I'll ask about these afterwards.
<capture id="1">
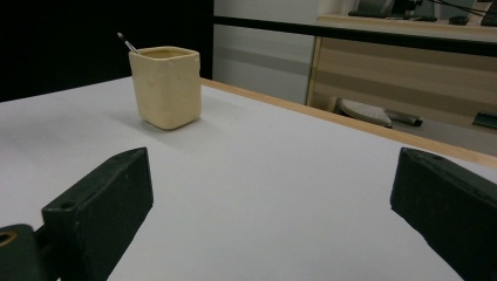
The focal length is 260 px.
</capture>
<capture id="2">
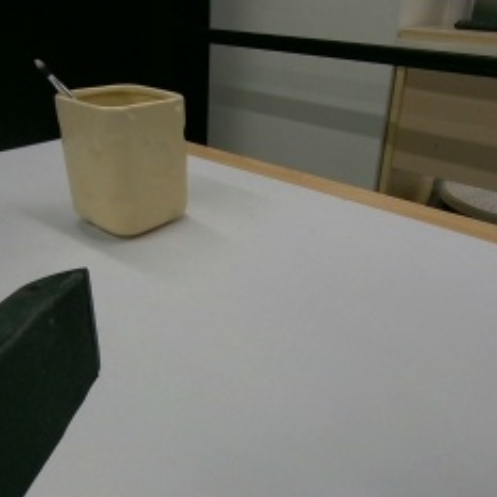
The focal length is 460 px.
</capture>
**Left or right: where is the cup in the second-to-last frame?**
left

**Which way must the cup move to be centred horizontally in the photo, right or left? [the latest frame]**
right

